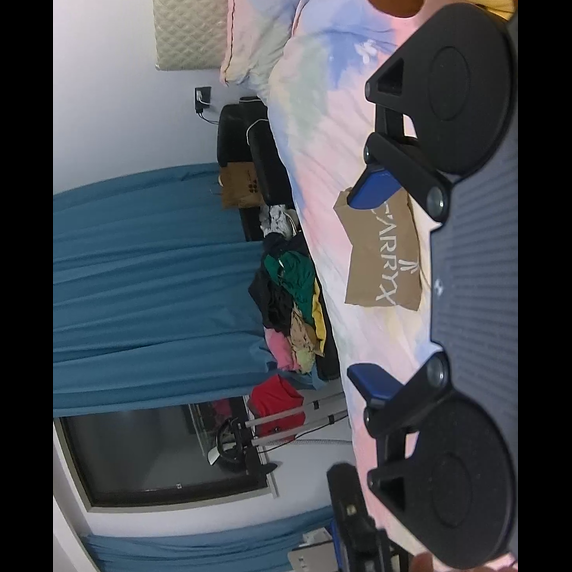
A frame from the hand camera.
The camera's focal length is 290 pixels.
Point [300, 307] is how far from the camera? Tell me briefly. I'd say 1.43 metres.
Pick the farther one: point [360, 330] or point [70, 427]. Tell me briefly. I think point [70, 427].
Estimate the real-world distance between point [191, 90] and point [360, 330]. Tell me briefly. Around 1.37 metres.
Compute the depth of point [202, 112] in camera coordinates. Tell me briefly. About 1.37 metres from the camera.
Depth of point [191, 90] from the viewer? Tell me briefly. About 1.18 metres from the camera.
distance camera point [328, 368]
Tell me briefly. 1.39 metres from the camera.
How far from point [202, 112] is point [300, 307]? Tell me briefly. That's roughly 1.20 metres.
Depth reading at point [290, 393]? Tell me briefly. Roughly 1.46 metres.
